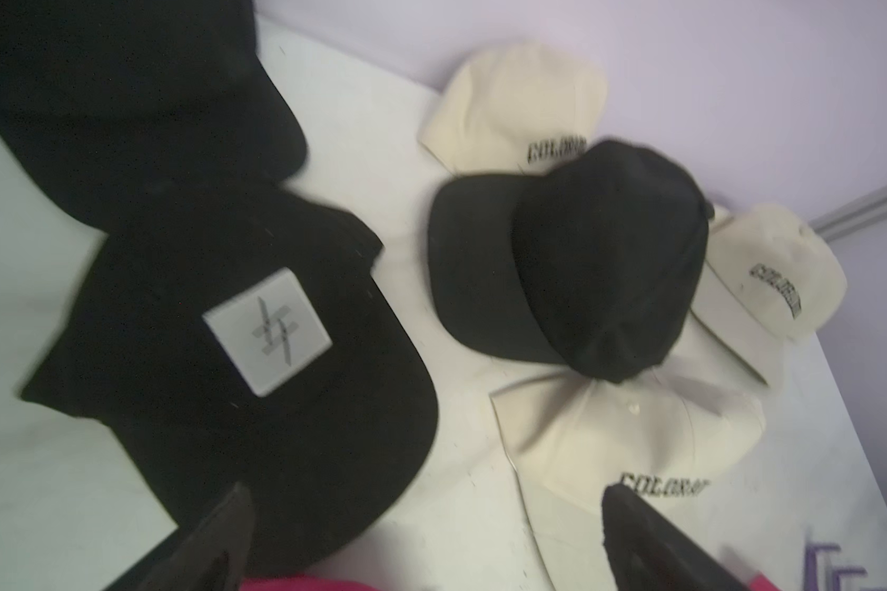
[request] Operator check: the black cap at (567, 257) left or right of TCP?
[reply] Right
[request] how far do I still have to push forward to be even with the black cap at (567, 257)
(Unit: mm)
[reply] Approx. 197 mm
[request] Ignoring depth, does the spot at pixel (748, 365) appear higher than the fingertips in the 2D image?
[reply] Yes
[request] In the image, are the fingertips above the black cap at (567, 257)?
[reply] No
